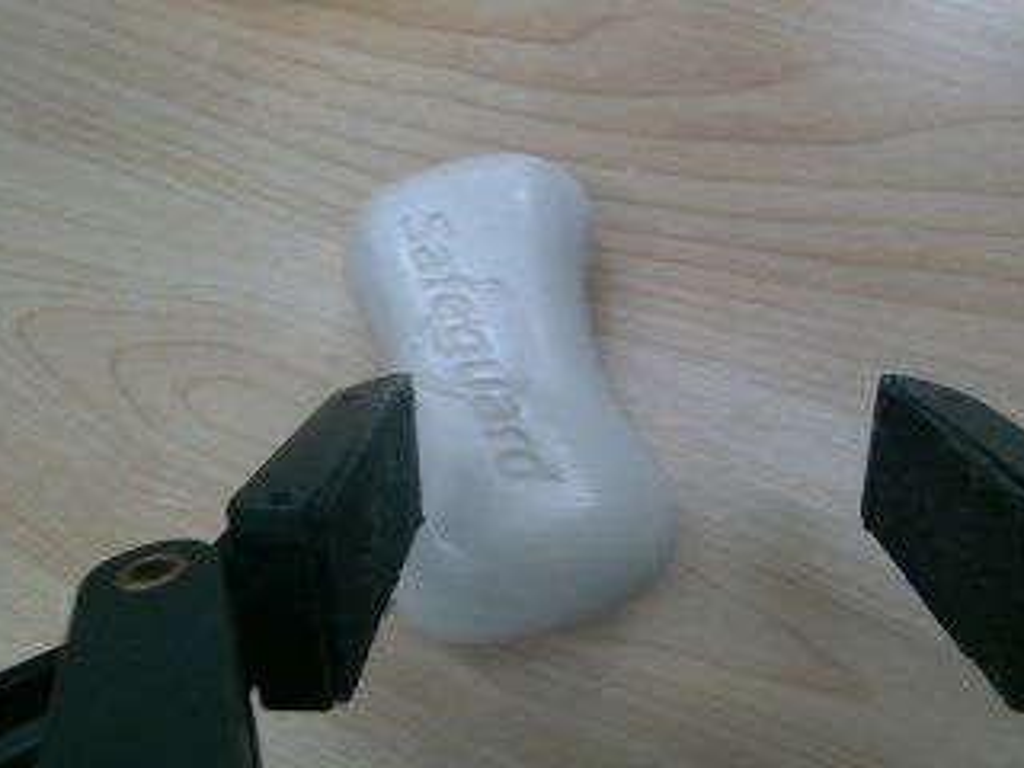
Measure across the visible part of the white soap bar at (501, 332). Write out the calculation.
Physical size ≈ 8.9 cm
Edge pixels: (474, 157), (547, 628)
Size in pixels = √((547 - 474)² + (628 - 157)²) = 477 px
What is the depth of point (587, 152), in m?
0.167
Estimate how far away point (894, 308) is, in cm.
14.6
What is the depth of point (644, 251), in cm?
15.7
